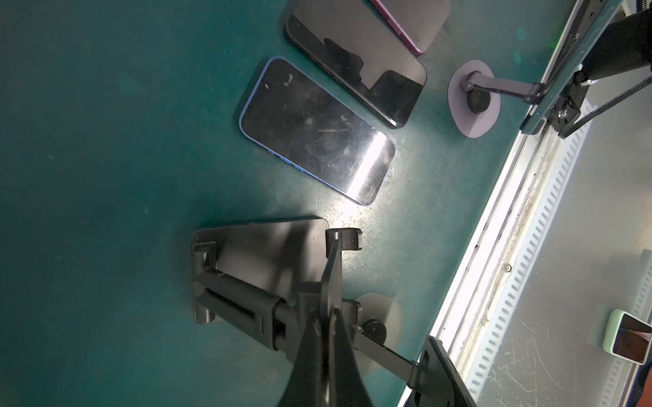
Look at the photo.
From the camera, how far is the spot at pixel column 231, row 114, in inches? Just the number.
7.5

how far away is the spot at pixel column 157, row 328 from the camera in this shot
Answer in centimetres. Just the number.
18.2

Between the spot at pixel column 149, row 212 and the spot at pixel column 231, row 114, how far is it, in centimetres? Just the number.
9.6

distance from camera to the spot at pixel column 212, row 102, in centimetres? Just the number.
18.6

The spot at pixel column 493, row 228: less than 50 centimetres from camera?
yes

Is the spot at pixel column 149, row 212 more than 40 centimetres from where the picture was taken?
no

